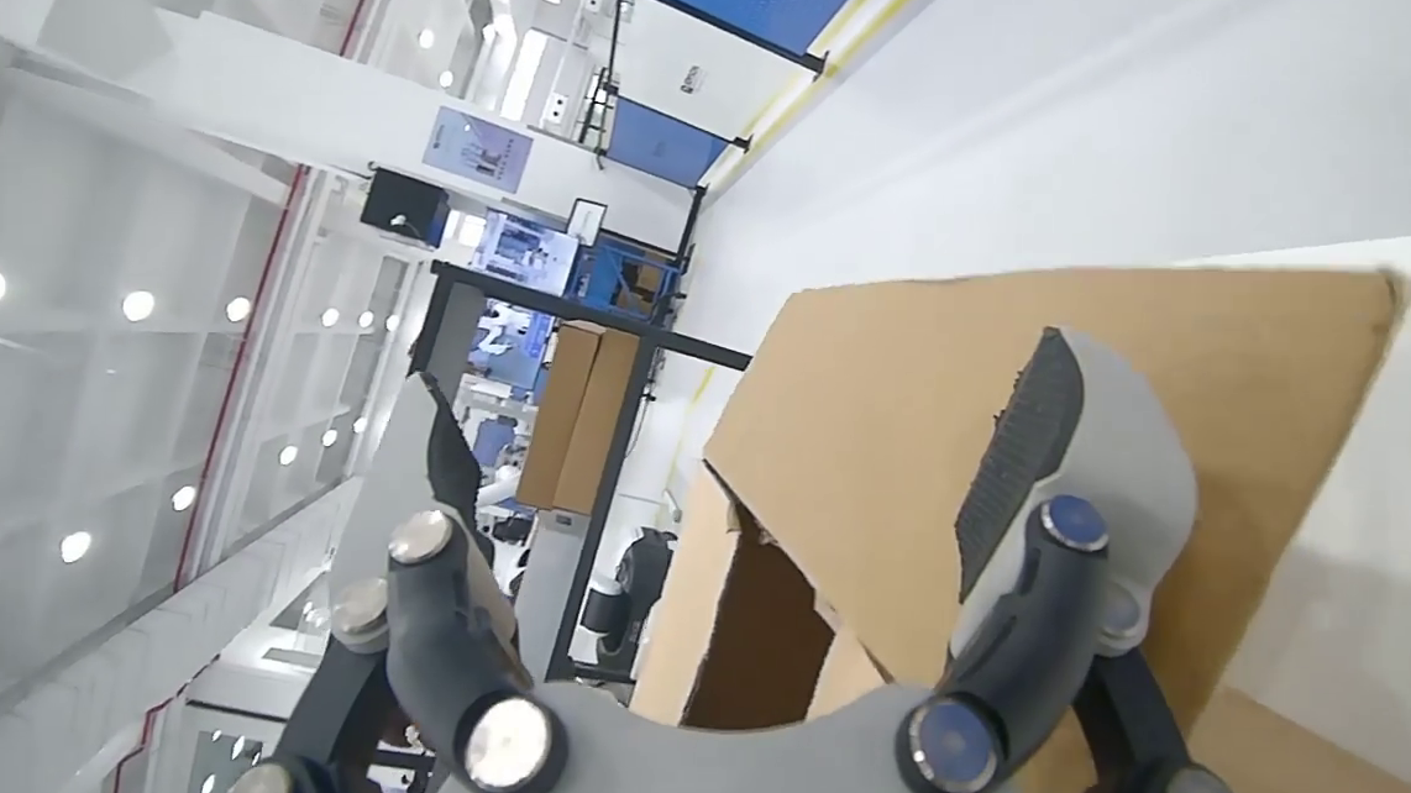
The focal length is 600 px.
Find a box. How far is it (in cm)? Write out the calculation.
Pixel: (581, 405)
Endpoints: (555, 509), (600, 328)
Size in pixels = √((600 − 555)² + (509 − 328)²) = 187 px
Physical size ≈ 27.9 cm
Distance from the camera = focal length × physical size / size in pixels = 600 × 27.9 / 187 = 89.5 cm
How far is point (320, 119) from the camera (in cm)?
341.4
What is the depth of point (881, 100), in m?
2.325
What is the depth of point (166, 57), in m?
3.040
